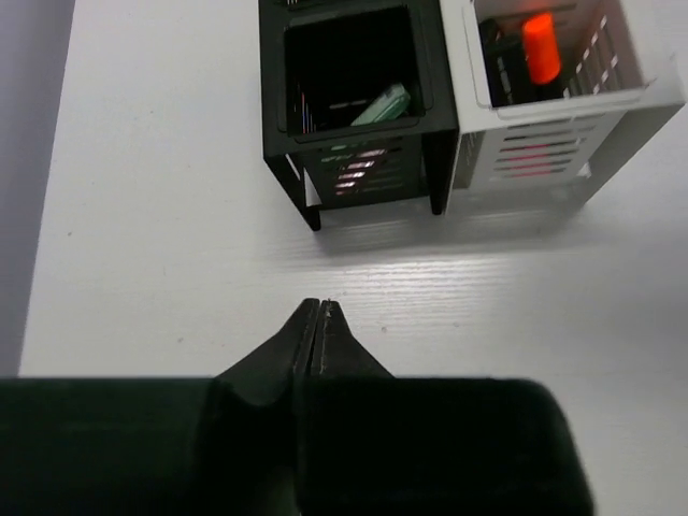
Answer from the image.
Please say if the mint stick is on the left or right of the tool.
Right
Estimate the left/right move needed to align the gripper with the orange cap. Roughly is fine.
13 centimeters to the right
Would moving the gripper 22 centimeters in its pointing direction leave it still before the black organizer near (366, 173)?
No
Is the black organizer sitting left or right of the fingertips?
Right
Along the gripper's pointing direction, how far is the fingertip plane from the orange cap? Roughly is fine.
17 centimeters
